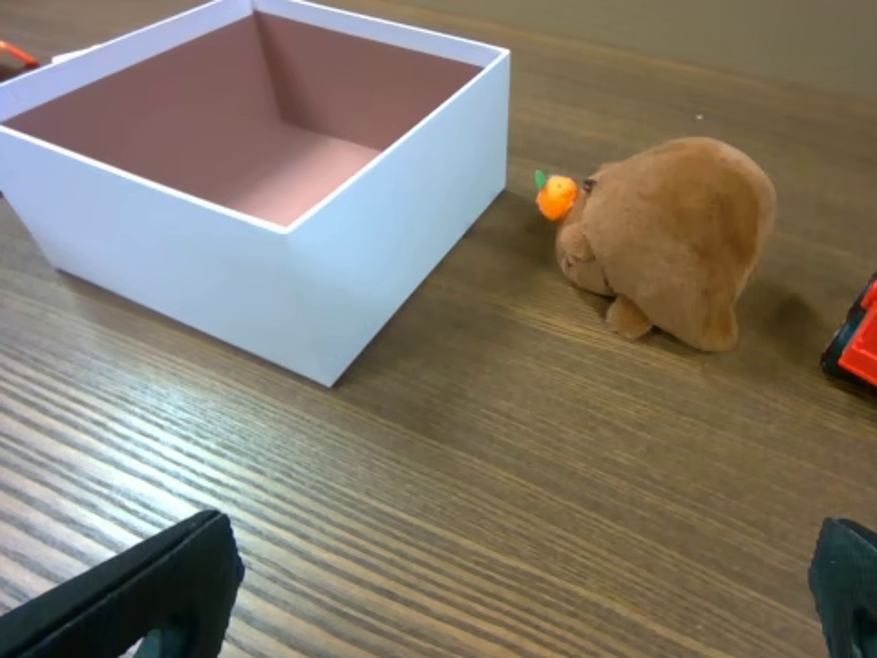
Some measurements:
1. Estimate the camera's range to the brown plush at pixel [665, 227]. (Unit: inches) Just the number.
10.5
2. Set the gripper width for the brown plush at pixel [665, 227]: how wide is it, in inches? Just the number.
3.7
